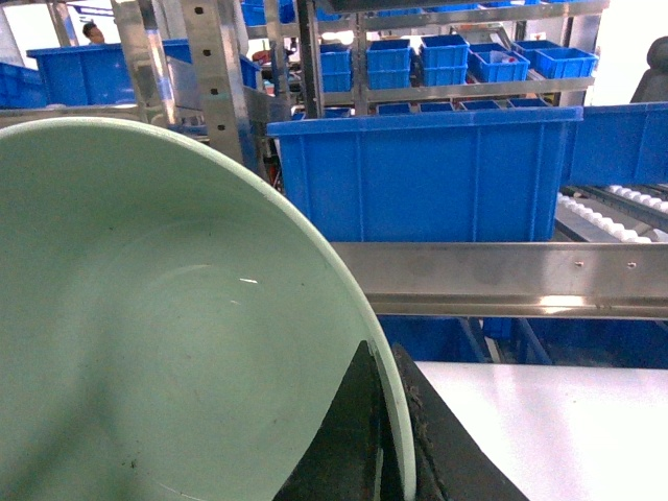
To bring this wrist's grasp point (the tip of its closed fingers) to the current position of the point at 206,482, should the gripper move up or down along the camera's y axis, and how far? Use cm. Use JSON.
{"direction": "down", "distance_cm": 3.8}

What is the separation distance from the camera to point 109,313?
11.9cm

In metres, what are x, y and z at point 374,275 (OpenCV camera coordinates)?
(0.039, 0.017, 0.518)

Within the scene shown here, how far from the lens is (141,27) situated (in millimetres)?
524

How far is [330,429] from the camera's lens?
70 mm

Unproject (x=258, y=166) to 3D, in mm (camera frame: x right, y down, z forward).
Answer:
(-132, -150, 663)

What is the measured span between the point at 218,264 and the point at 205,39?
1.745 ft

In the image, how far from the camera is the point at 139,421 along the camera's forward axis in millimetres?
121

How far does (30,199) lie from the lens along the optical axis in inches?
3.51

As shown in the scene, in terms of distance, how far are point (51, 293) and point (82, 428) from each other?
0.04m

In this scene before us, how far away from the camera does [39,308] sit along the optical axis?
0.366ft

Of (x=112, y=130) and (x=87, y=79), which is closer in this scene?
(x=112, y=130)

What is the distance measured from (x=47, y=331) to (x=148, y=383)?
0.099 ft

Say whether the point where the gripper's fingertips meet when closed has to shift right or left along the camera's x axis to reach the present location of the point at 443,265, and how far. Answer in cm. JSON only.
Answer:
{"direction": "right", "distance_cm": 11.1}

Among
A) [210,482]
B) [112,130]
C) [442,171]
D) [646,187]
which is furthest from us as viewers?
[646,187]

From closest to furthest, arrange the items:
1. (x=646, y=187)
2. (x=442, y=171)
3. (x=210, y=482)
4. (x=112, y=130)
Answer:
(x=112, y=130), (x=210, y=482), (x=442, y=171), (x=646, y=187)

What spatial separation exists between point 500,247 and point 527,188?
0.07m

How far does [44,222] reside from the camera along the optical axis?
0.324 feet

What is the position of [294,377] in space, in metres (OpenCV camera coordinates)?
(-0.013, 0.031, 0.111)

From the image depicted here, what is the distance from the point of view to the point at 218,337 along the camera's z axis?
0.382ft

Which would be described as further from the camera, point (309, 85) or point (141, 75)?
point (309, 85)

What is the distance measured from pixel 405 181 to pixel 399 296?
0.469ft

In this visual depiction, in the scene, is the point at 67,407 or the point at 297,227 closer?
the point at 297,227

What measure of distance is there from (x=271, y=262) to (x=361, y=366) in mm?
35

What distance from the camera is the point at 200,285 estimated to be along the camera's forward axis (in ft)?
0.38

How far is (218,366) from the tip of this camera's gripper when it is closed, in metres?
0.05

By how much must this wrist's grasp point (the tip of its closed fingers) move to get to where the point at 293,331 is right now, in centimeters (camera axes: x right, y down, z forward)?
(-2.1, -0.5, 0.7)
